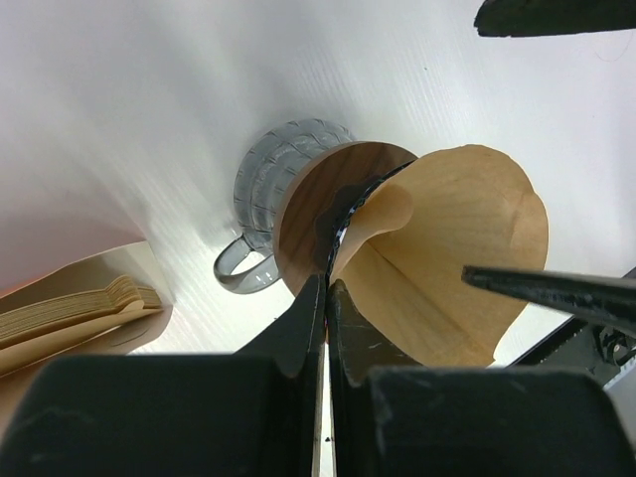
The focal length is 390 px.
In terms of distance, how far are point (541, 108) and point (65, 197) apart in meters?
0.394

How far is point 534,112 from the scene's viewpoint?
13.97 inches

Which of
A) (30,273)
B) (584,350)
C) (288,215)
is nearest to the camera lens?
(288,215)

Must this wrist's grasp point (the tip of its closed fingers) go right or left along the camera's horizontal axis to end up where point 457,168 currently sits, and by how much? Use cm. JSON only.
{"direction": "right", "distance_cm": 5.4}

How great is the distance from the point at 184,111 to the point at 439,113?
201 millimetres

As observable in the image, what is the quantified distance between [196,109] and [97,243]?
0.362 ft

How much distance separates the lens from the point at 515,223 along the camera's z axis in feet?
0.542

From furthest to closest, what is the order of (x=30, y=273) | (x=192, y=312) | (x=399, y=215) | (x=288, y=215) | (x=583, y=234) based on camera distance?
(x=583, y=234) > (x=192, y=312) > (x=30, y=273) > (x=288, y=215) > (x=399, y=215)

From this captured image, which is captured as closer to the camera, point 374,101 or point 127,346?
point 127,346

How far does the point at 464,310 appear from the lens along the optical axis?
0.573 feet

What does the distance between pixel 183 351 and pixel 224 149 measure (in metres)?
0.156

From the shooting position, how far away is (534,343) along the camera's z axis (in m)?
0.453

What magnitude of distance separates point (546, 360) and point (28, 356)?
50.6 centimetres

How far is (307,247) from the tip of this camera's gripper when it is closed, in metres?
0.047

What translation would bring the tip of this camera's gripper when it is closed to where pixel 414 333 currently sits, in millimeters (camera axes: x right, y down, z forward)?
(40, 23, 24)

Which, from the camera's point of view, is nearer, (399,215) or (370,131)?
(399,215)

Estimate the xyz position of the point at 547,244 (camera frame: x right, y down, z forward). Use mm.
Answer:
(96, 2, 165)

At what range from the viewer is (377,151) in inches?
7.57

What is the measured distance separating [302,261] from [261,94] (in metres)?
0.136

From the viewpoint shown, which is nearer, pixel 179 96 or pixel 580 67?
pixel 179 96

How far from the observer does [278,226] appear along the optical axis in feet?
0.623

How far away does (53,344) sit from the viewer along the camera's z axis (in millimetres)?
219

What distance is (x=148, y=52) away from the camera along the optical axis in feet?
0.771

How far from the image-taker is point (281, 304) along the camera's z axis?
0.317 metres

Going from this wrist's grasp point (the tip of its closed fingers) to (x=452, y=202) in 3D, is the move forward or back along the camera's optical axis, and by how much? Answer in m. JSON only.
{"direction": "forward", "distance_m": 0.022}

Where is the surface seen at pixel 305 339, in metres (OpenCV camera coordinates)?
(-0.004, 0.023, 0.088)

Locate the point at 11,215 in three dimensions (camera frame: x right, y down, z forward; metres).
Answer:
(-0.190, -0.015, 0.233)
